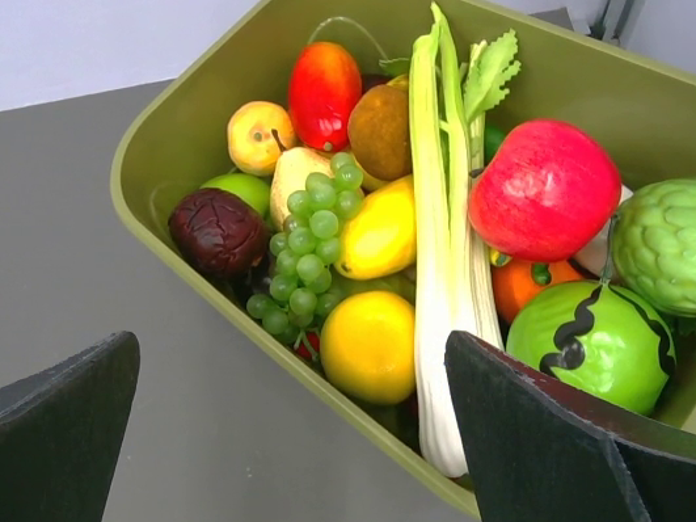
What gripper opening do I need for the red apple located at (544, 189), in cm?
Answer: 6.7 cm
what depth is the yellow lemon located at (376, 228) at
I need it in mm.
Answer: 341 mm
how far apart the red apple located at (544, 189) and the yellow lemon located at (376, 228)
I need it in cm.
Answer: 11.0 cm
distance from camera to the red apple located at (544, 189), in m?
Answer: 0.262 m
